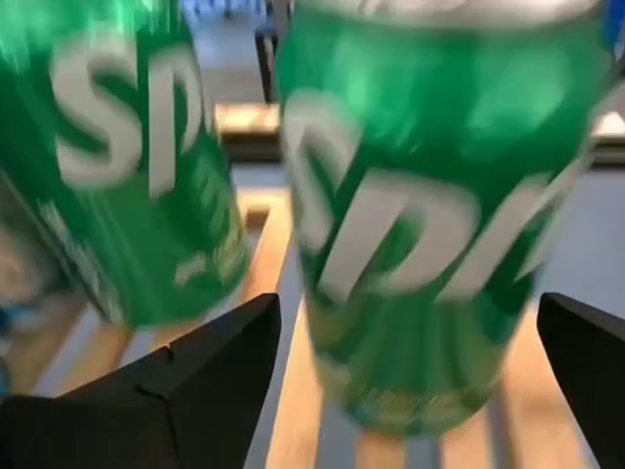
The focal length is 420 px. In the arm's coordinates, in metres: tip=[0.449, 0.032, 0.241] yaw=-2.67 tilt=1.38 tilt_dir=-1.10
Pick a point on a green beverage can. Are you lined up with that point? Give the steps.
Green beverage can: at (78, 103)
Where the gripper would land if lowered straight down: (401, 439)
Gap right in the picture ≈ -0.084 m
Gap up in the picture ≈ 0.023 m
Picture right, in the arm's axes = (cos(yaw), sin(yaw)) = (cos(-2.67), sin(-2.67)) = (-0.891, -0.454)
Picture up, in the arm's axes = (-sin(yaw), cos(yaw)) = (0.454, -0.891)
Move = gap right × picture right + gap up × picture up = -0.084 × (-0.891, -0.454) + 0.023 × (0.454, -0.891) = (0.085, 0.018) m
Target = tip + move = (0.449, 0.032) + (0.085, 0.018) = (0.534, 0.050) m
Distance to move = √(0.085² + 0.018²) = 0.087 m
Lined up (within 0.02 m)? 0.087 ≥ 0.02, so no
